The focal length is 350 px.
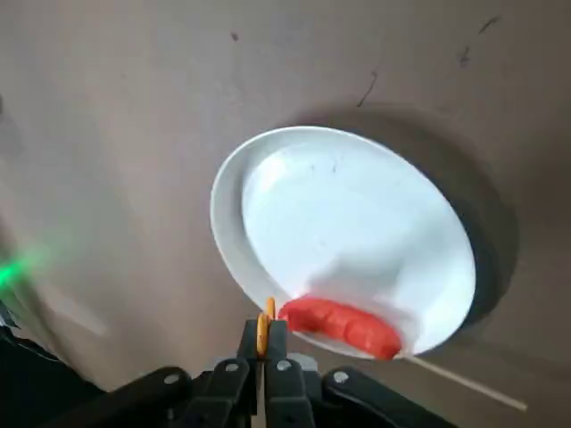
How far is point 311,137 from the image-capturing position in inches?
7.90

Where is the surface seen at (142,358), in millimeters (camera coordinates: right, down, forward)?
(-244, 242, 579)

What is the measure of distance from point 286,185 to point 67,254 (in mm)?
431

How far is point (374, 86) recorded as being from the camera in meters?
0.179

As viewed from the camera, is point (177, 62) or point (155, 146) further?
point (155, 146)

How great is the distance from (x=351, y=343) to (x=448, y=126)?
0.159 m

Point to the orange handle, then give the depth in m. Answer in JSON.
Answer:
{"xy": [263, 331], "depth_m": 0.136}

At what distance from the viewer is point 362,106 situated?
187mm

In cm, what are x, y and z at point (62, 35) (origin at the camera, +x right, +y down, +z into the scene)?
(-18.0, -14.5, 27.5)

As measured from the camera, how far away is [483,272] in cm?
20.1

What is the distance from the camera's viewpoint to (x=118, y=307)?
0.512 meters

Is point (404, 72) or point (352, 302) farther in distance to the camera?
point (352, 302)

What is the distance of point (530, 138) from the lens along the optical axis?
0.514 ft

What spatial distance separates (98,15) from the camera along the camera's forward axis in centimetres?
24.6

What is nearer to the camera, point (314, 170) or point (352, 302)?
point (314, 170)

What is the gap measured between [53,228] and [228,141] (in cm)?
38.0

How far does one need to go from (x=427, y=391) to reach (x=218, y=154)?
0.250 m

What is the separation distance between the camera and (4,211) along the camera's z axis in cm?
54.4
